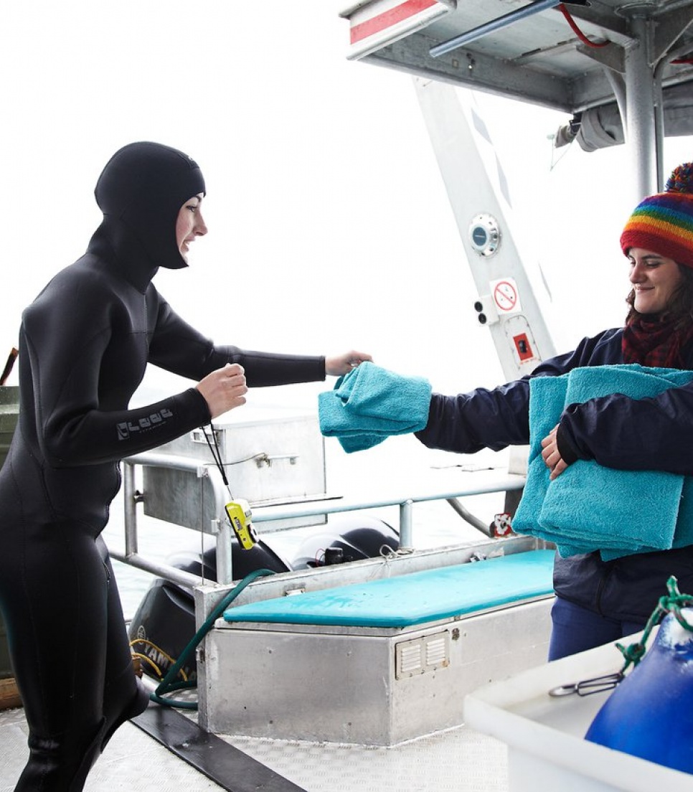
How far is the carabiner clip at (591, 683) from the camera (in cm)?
91.7
